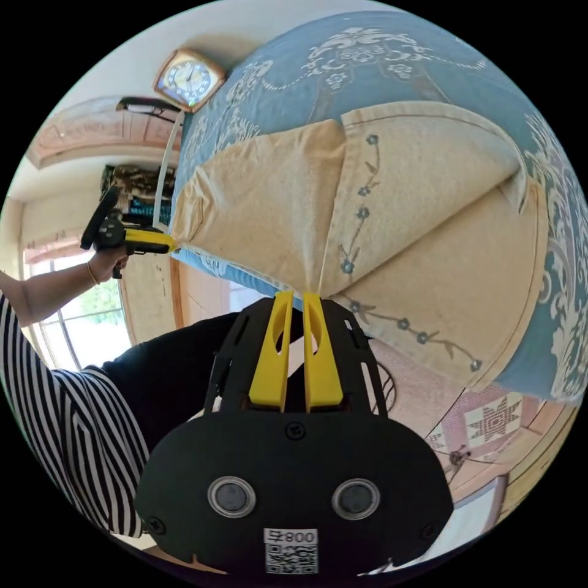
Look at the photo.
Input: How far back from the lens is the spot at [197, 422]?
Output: 43 millimetres
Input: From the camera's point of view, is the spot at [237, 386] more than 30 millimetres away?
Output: yes
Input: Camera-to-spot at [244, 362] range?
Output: 71 millimetres
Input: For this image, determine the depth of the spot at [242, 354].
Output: 75 millimetres
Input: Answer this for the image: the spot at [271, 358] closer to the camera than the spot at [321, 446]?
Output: no
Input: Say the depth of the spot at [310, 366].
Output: 72 millimetres
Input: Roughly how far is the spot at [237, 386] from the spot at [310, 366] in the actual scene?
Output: 32 millimetres
